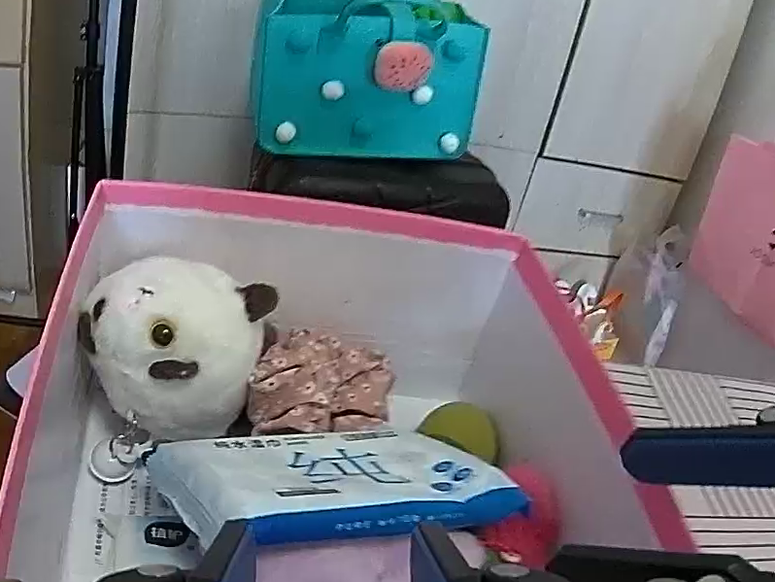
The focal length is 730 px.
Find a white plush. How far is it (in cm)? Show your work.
Pixel: (168, 355)
Opposite edges: (138, 427), (195, 261)
Apparent size = √((195 - 138)² + (427 - 261)²) = 176 px
Physical size ≈ 7.2 cm
Depth = focal length × physical size / apparent size = 730 × 7.2 / 176 = 29.9 cm
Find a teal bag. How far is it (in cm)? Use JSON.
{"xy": [372, 73], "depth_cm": 85.4}
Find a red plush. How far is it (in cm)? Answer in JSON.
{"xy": [527, 520], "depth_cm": 27.3}
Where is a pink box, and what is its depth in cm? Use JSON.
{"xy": [304, 214], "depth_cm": 31.9}
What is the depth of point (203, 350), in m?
0.279
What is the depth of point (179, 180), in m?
1.093
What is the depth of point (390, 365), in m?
0.376
